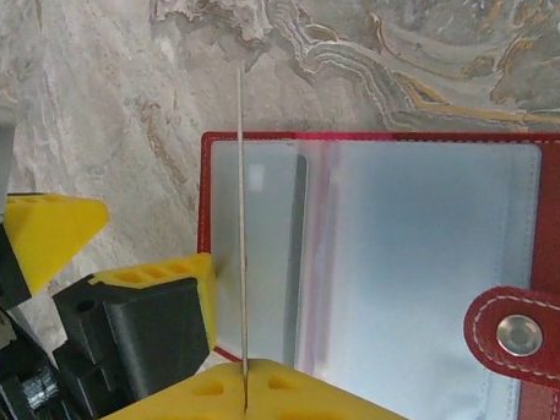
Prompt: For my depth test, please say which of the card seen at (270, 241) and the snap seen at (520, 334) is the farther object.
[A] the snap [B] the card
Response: B

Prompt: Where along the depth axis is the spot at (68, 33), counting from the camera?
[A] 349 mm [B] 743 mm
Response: A

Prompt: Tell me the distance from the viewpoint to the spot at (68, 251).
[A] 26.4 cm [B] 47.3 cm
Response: A

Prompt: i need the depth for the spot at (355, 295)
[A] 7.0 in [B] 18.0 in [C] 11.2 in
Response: A

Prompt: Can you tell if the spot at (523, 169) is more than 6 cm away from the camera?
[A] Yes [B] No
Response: A

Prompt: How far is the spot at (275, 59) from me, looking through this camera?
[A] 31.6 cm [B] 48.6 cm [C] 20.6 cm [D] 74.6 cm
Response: C

